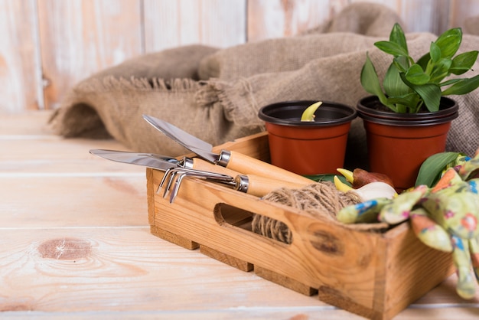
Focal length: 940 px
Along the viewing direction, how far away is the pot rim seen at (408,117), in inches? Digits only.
39.4

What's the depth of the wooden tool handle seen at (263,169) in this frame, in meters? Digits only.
0.997

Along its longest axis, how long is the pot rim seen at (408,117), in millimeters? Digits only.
108

